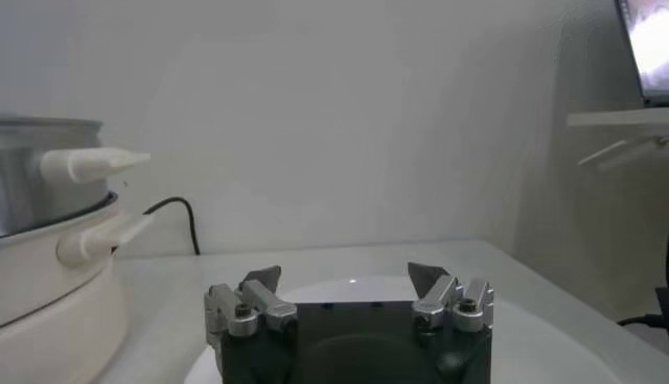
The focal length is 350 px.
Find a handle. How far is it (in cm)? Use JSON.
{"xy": [68, 166], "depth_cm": 24.4}
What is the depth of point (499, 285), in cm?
45.4
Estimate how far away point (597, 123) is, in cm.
48.9
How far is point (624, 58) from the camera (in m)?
0.647
